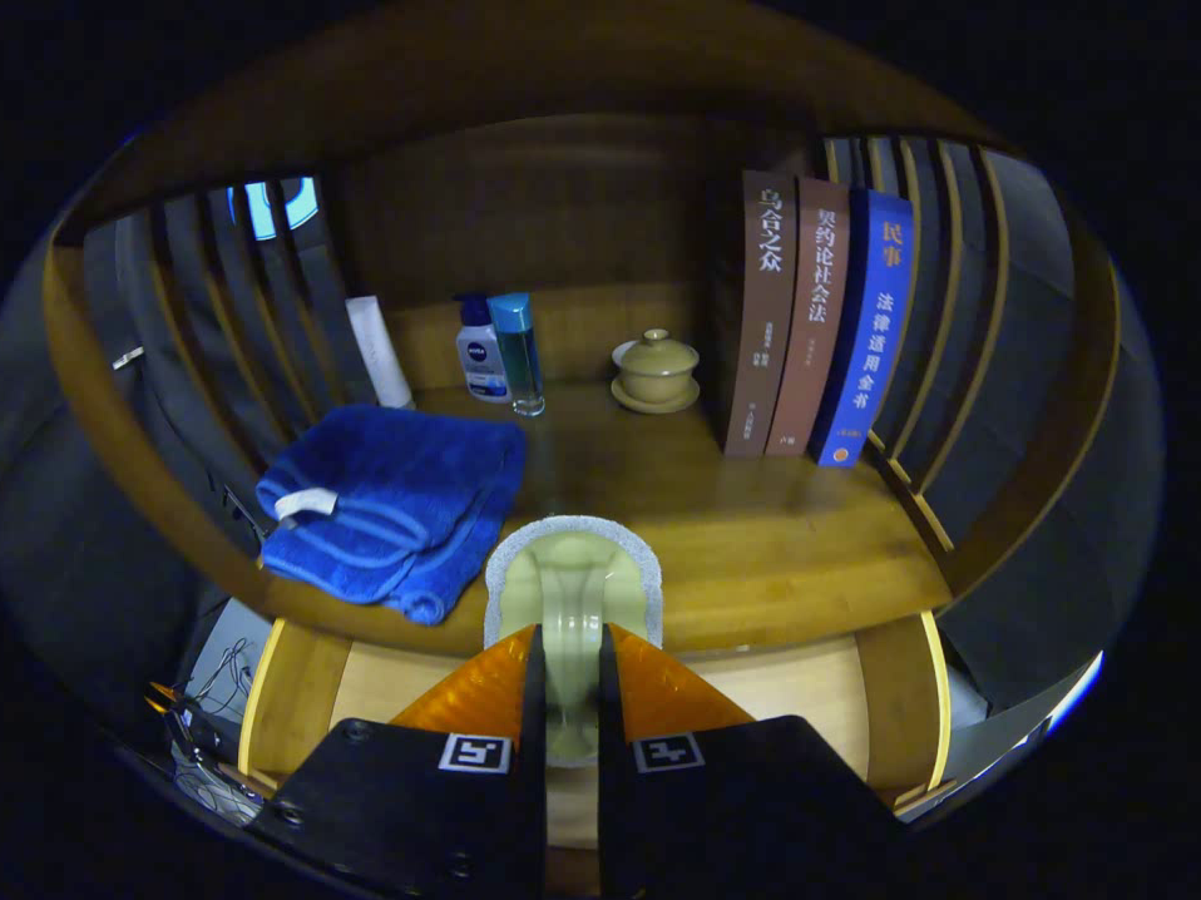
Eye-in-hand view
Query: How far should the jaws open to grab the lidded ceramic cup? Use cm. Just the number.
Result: 6.7
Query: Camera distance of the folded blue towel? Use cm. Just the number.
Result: 24.2
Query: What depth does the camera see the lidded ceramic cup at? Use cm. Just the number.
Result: 35.1
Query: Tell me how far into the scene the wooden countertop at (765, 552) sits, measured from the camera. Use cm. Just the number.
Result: 25.3
